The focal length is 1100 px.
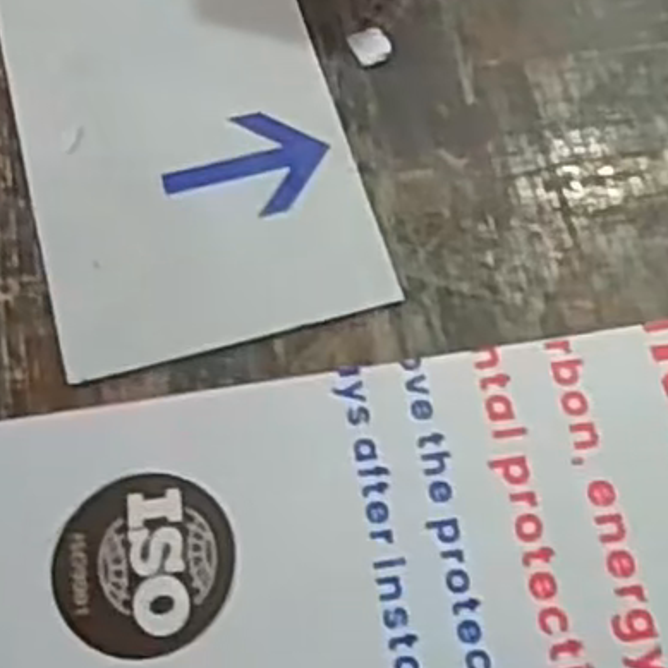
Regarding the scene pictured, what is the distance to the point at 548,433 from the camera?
0.677 metres

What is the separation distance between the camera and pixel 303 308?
0.698m

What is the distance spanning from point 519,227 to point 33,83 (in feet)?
1.129

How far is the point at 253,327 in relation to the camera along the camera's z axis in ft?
2.269

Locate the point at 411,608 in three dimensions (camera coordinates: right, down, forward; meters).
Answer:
(0.041, 0.148, 0.636)

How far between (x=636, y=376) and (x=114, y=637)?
340 millimetres

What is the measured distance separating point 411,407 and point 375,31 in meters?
0.278

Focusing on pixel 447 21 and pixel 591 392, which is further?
pixel 447 21

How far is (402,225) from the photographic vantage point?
28.46 inches

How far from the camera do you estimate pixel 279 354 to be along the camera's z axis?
2.256ft

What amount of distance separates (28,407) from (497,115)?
1.205 feet

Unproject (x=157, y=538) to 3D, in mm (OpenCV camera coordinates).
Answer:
(-101, 114, 641)

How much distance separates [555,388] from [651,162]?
17.9 cm

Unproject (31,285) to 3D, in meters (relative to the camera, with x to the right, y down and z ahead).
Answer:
(-0.190, -0.030, 0.688)

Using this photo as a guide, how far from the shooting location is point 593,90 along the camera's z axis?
77.4cm

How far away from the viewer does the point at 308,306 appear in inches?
27.51

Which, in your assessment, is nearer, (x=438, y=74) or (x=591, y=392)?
(x=591, y=392)

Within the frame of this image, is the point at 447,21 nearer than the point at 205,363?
No

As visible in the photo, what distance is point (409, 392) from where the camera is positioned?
2.231 ft

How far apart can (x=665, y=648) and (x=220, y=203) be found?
36.4 centimetres

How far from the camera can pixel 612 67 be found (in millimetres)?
782
